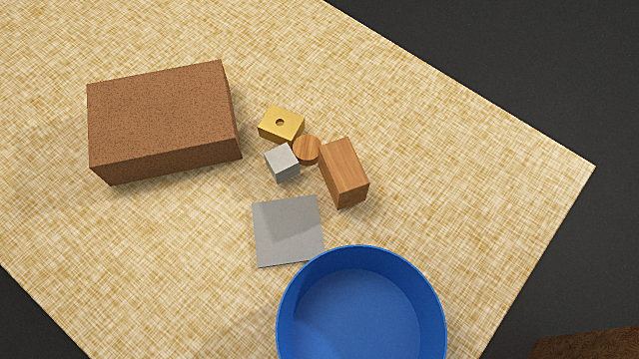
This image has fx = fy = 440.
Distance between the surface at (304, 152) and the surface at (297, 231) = 13 cm
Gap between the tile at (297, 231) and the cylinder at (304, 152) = 5 cm
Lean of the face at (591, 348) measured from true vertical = 0 degrees
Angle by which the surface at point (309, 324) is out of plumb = 90 degrees
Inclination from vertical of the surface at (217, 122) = 90 degrees
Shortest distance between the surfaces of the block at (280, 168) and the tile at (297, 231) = 3 cm
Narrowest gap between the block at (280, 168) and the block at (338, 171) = 3 cm
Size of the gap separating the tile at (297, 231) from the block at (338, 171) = 2 cm
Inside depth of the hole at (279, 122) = 1 cm
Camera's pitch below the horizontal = 67 degrees
